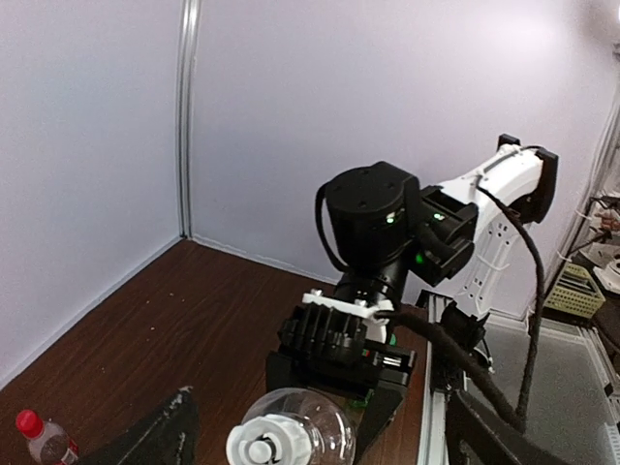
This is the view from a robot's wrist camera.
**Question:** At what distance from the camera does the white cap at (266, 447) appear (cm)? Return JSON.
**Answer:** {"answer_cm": 10.8}

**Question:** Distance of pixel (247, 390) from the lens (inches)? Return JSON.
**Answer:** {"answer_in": 20.0}

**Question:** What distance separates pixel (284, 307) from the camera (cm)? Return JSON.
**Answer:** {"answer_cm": 71.0}

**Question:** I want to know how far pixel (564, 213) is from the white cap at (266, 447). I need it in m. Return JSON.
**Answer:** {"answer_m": 0.787}

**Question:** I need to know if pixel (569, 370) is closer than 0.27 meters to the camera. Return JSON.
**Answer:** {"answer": false}

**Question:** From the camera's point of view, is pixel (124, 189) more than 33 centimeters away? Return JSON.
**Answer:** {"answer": true}

